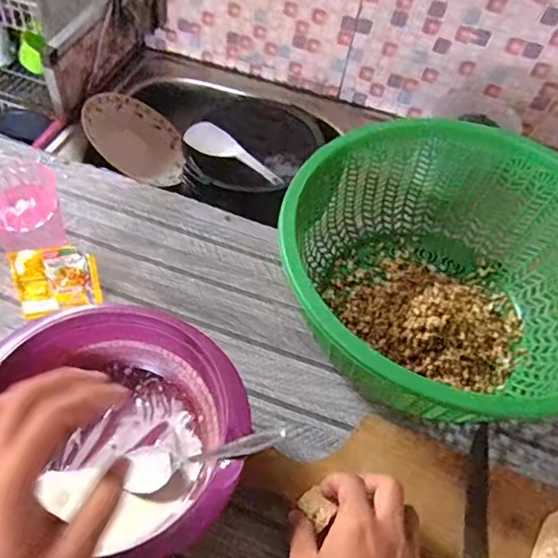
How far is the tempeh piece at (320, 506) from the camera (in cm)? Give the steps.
Opposite edges: (302, 494), (330, 525)
Actual span across the line of sight ≈ 3.4 cm
Apparent span = √((330 - 302)² + (525 - 494)²) = 42 px
Focal length ≈ 520 px
Distance from the camera = focal length × actual span / apparent span = 520 × 3.4 / 42 = 42.1 cm
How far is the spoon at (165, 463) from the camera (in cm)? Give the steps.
Opposite edges: (126, 489), (285, 428)
Actual span across the line of sight ≈ 13.7 cm
Apparent span = √((285 - 126)² + (489 - 428)²) = 170 px
Distance from the camera = focal length × actual span / apparent span = 520 × 13.7 / 170 = 41.9 cm
